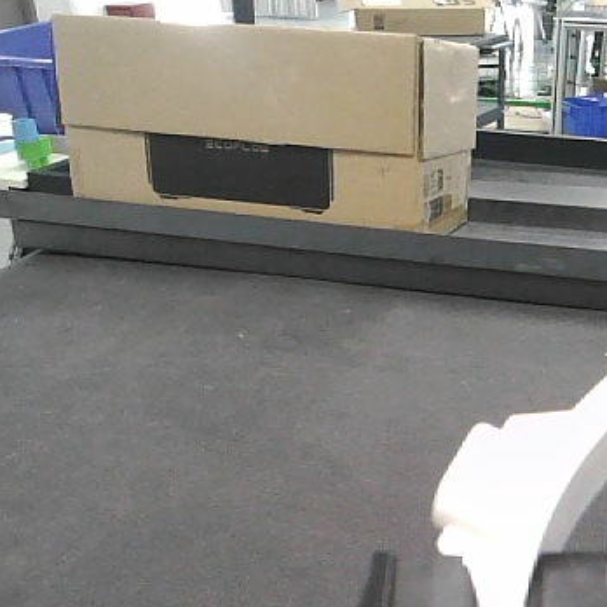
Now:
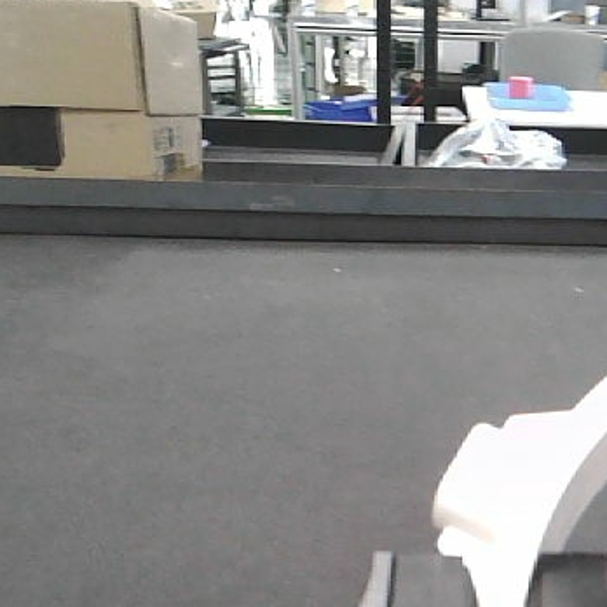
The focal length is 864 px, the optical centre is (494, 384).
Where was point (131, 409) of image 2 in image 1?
[374, 541]
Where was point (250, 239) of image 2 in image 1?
[511, 300]
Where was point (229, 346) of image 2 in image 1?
hidden
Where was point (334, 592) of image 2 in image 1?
out of view
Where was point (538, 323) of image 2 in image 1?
out of view
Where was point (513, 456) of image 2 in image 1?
moved
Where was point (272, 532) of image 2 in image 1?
out of view
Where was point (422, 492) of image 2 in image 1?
out of view
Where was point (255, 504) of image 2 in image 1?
out of view
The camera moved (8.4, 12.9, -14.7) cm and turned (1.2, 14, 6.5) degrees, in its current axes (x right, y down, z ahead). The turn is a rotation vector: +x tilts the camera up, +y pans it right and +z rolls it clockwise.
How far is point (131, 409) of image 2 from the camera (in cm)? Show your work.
Same point in image 1: (374, 541)
Lens distortion: small
Corrected for the turn = (374, 541) rotated by (-1.2, -14, -6.5) degrees = (168, 597)
Disparity in y = 597 - 409 = 188 px
Pixels from centre = 597 - 384 = 213 px
Depth = (focal length · move down - pixels from centre · move ahead) / disparity = (864 · 12.9 - 213 · (-14.7)) / 188 = (11145.6 - (-3131.1)) / 188 = 14276.7 / 188 = 75.9 cm
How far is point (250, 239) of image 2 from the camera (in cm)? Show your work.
Same point in image 1: (511, 300)
Lens distortion: small
Corrected for the turn = (511, 300) rotated by (-1.2, -14, -6.5) degrees = (288, 327)
Disparity in y = 327 - 239 = 88 px
Pixels from centre = 327 - 384 = -57 px
Depth = (focal length · move down - pixels from centre · move ahead) / disparity = (864 · 12.9 - (-57) · (-14.7)) / 88 = (11145.6 - 837.9) / 88 = 10307.7 / 88 = 117.1 cm
